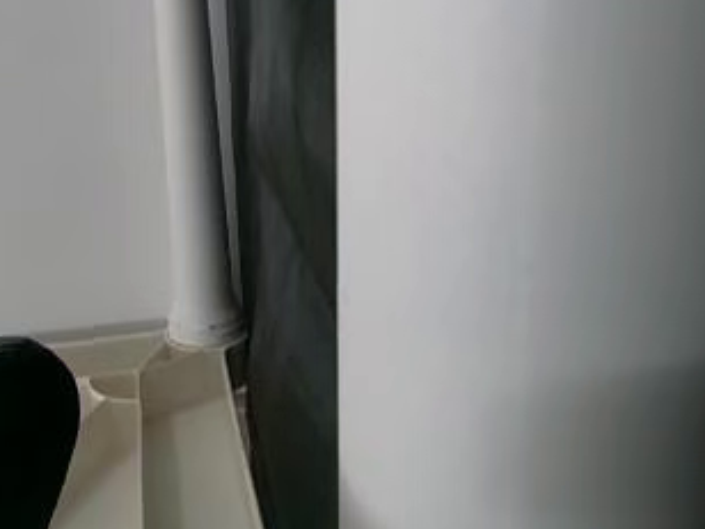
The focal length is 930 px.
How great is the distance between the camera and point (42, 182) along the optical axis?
0.539 metres

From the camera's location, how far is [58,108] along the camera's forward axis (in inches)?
20.87

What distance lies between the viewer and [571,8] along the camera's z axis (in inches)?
2.81

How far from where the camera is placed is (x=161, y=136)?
0.552 meters

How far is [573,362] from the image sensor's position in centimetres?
7.1

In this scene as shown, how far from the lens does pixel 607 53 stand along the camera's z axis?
7.1 cm

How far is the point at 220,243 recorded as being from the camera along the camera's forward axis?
563 millimetres

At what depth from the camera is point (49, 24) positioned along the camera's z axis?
1.687 feet

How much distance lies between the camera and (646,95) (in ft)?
0.234
